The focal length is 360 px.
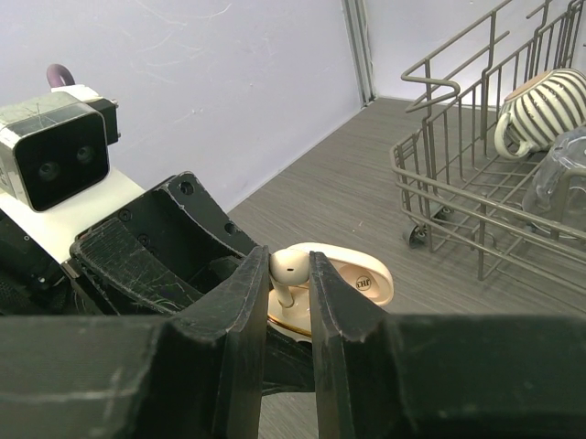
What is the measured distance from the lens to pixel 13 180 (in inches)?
5.85

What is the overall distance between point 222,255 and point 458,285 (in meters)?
0.33

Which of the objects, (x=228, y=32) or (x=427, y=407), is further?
(x=228, y=32)

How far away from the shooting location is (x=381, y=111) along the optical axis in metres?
0.80

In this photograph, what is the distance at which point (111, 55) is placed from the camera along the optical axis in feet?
1.76

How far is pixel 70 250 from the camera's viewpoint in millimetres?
146

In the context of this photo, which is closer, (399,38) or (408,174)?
(408,174)

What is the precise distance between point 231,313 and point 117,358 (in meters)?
0.05

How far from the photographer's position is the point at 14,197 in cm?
15.8

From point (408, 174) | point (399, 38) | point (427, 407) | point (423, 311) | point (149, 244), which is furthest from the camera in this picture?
point (399, 38)

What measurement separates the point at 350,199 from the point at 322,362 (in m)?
0.51

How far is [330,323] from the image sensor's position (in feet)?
0.26

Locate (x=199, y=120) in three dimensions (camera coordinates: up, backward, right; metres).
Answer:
(0.182, -0.660, -0.176)

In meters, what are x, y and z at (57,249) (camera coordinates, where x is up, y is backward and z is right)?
(-0.014, -0.160, -0.107)

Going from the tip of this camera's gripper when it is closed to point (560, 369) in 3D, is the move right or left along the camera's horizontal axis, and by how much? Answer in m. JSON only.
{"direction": "right", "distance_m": 0.026}

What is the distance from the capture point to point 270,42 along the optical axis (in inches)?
27.59

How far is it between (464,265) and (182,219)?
0.37 meters

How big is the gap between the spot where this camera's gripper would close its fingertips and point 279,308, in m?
0.03

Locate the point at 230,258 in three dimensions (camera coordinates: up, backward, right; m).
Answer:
(-0.020, -0.184, -0.033)

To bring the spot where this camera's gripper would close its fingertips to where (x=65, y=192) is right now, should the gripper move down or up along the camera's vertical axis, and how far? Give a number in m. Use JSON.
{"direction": "up", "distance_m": 0.030}

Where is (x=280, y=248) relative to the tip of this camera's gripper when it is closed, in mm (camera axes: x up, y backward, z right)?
(-28, -412, -19)

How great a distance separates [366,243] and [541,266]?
210 mm

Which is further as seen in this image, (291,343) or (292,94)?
(292,94)

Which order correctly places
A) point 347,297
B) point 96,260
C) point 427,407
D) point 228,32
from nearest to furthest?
point 427,407
point 347,297
point 96,260
point 228,32

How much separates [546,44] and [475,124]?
15.8 cm

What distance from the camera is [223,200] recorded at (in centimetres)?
75.3

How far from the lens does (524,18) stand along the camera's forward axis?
58.5cm
